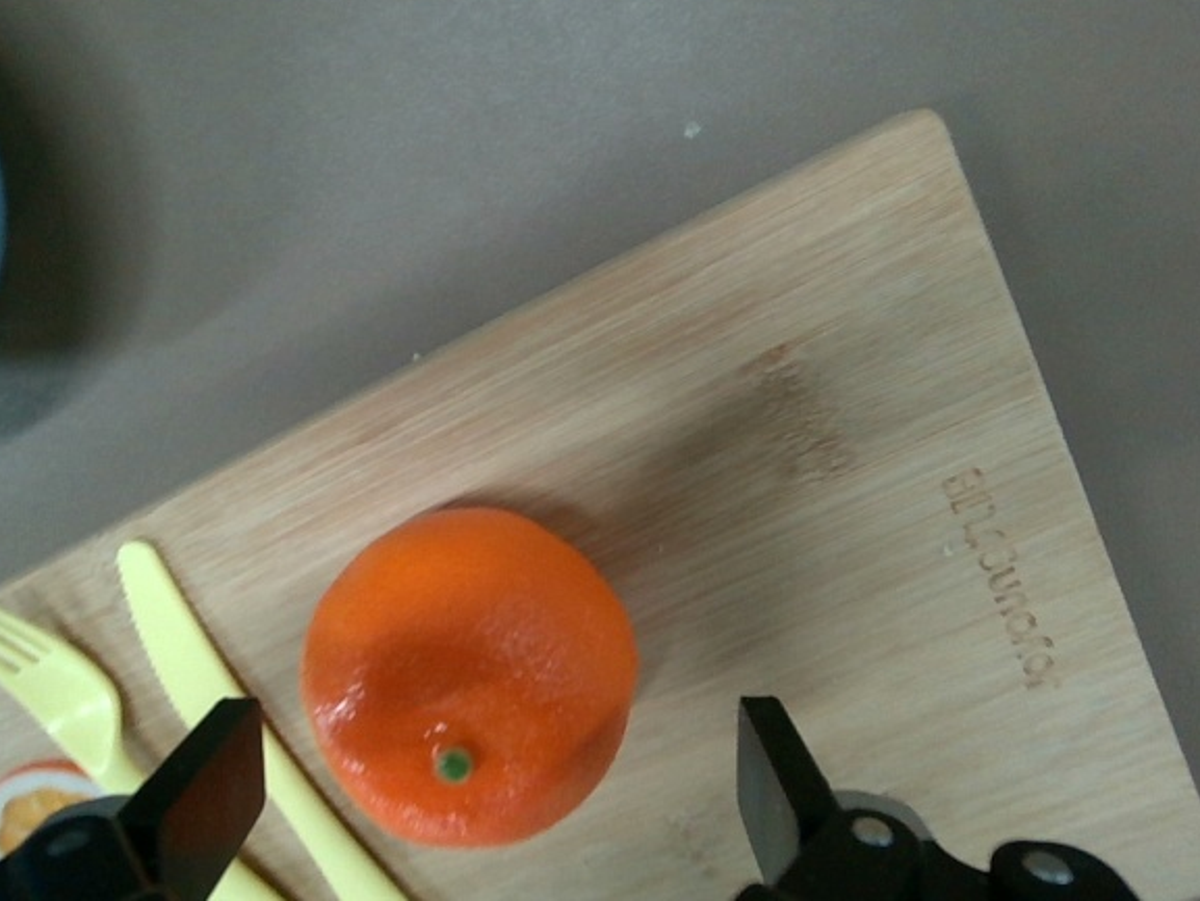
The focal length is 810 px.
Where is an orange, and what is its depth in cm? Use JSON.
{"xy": [468, 673], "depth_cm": 16.2}
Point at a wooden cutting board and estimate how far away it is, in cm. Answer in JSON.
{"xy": [818, 442], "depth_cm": 20.2}
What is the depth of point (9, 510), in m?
0.230
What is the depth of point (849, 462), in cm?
20.3
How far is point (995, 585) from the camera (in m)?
0.210
